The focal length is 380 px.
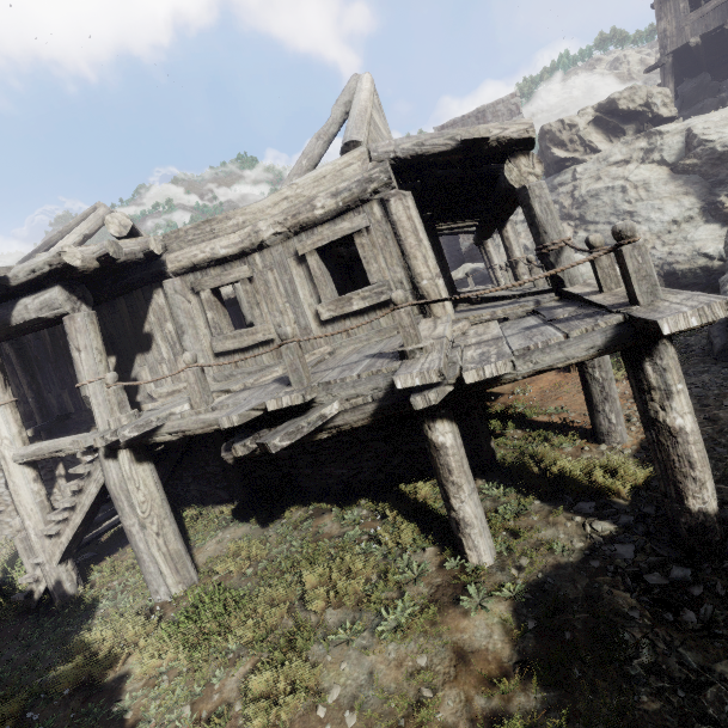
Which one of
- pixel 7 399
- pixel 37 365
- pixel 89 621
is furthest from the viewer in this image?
pixel 37 365

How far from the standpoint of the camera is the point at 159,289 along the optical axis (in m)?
7.71

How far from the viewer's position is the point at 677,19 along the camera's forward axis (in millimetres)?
15484

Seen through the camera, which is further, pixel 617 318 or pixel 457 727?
pixel 617 318

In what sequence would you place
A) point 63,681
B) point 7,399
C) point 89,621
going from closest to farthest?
point 63,681 → point 89,621 → point 7,399

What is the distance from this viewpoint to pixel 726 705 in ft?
8.88

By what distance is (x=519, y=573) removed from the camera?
4317 mm

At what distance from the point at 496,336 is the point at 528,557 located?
8.71ft

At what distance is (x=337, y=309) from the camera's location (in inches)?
263

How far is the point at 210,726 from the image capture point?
361 centimetres

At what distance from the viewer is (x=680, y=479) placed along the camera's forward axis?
372 centimetres

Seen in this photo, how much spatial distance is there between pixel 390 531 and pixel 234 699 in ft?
8.54

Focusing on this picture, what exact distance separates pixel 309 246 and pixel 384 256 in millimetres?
1319

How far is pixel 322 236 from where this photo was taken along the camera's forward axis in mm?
6503

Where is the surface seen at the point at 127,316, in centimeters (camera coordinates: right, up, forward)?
(-498, 101, 798)

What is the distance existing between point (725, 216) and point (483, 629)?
543 inches

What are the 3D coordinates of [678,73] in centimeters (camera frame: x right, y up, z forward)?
(1414, 1308, 1748)

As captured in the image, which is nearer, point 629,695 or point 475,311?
point 629,695

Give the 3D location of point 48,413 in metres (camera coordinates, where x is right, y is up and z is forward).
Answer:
(-7.58, -1.17, 9.07)

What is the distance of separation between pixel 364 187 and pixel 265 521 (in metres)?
6.10

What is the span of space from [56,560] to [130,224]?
6049mm

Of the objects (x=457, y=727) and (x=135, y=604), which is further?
(x=135, y=604)

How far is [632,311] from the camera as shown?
3.59 meters
